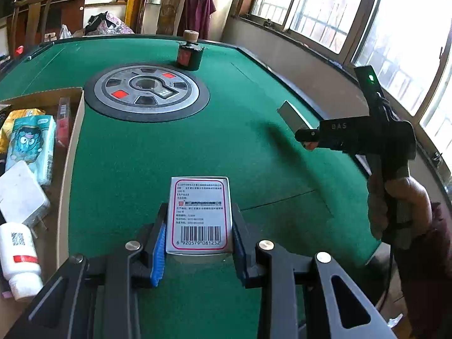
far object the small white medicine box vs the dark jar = the dark jar
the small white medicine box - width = 1.3 inches
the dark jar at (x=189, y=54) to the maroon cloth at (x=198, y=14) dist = 37.4 inches
